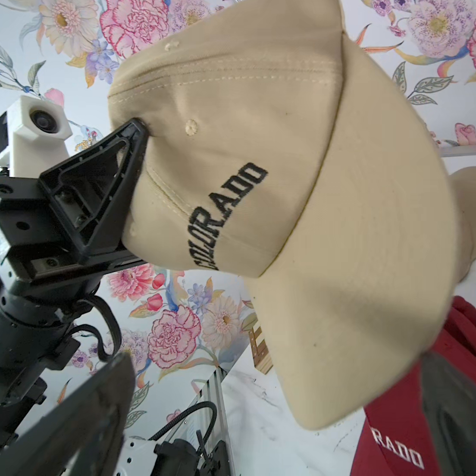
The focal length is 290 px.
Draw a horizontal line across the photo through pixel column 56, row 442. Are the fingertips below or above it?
above

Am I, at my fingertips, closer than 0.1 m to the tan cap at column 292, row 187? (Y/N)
Y

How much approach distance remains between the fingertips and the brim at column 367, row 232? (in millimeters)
31 mm

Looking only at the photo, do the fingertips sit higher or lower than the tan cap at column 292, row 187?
lower

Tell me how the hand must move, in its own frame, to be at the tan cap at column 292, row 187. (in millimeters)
right by 7 mm, then up by 35 mm, then forward by 61 mm

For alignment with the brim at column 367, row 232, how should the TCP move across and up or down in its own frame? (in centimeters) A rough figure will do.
right by 3 cm, then up by 3 cm

